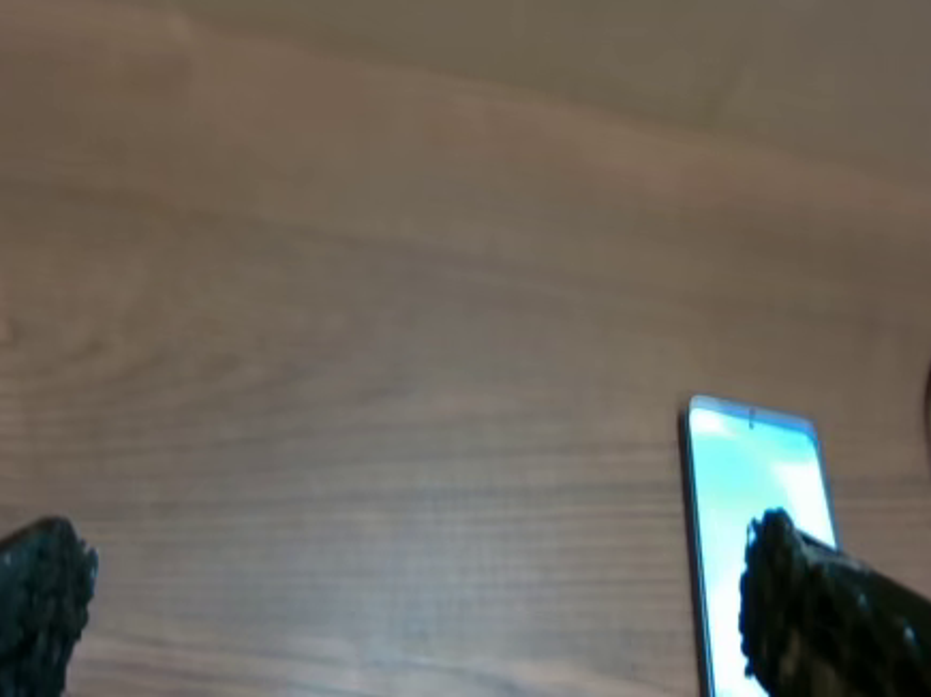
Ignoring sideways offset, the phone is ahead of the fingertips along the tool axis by 0.218 metres.
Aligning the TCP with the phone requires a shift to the right.
